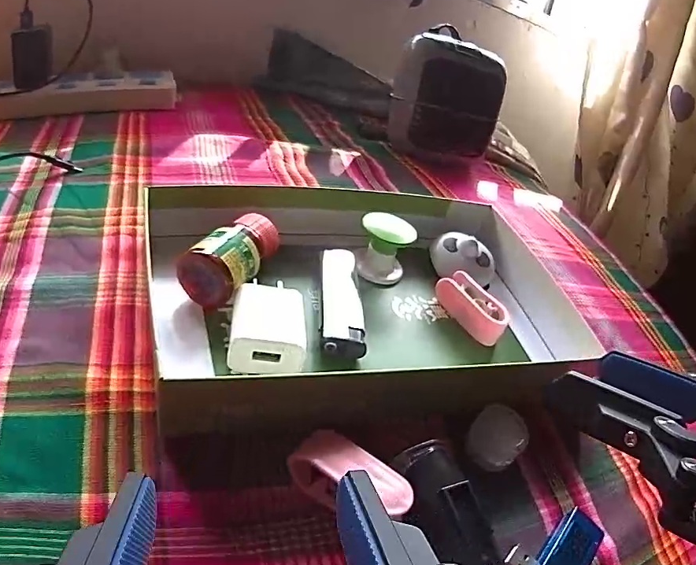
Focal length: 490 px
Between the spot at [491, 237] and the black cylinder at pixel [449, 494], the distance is 8.8 in.
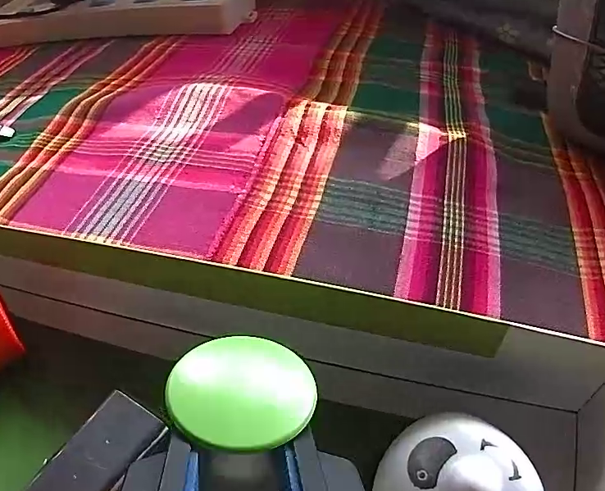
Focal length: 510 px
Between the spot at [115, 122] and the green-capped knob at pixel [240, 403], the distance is 7.9 in.
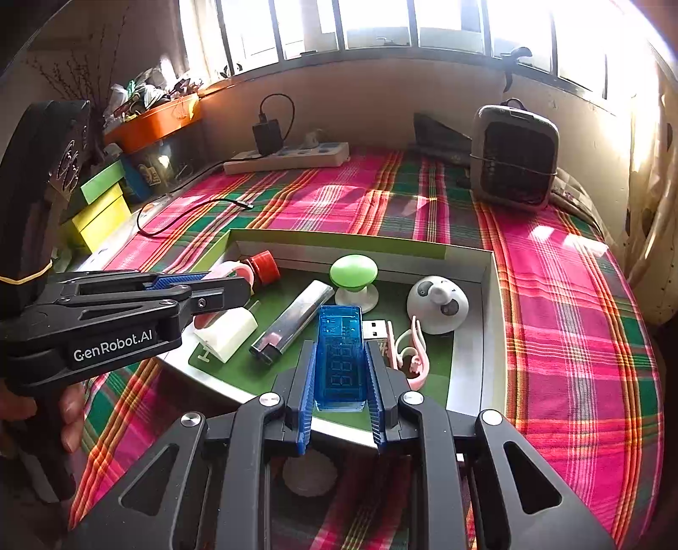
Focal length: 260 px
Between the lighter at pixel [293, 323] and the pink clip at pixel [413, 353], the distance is 3.3 in.
